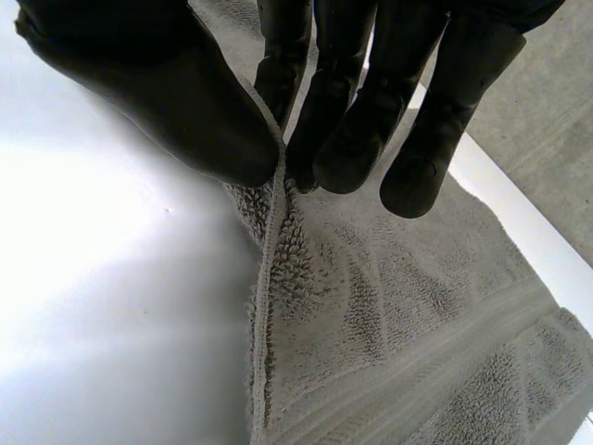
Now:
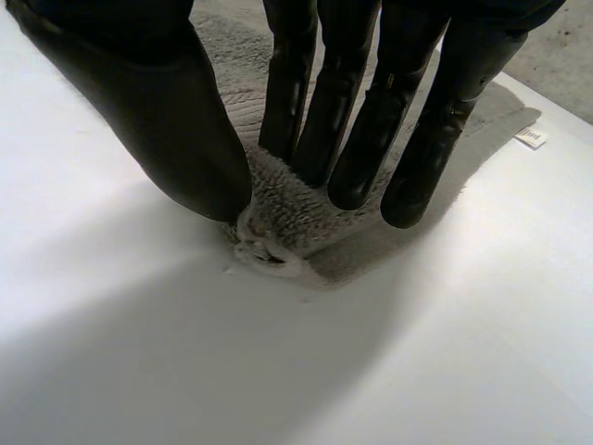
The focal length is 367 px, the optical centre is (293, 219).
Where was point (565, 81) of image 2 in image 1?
out of view
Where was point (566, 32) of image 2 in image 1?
out of view
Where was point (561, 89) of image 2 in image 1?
out of view
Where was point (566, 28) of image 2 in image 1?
out of view
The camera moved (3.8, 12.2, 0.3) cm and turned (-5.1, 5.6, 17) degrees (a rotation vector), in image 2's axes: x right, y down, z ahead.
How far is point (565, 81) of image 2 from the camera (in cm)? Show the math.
In image 1: out of view, so can't triangulate
Depth ~ 51.9 cm
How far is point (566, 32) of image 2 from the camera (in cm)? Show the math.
In image 1: out of view, so can't triangulate
Depth ~ 50.2 cm
